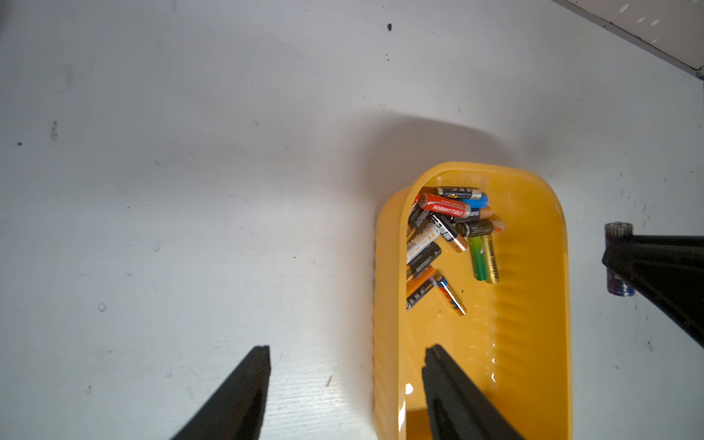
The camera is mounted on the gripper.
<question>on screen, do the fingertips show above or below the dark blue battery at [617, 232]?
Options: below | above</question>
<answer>below</answer>
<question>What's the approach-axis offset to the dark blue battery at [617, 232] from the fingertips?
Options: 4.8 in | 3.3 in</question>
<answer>3.3 in</answer>
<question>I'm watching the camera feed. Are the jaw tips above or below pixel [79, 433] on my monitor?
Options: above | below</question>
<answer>above</answer>
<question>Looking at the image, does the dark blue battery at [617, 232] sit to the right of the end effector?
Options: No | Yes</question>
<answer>Yes</answer>
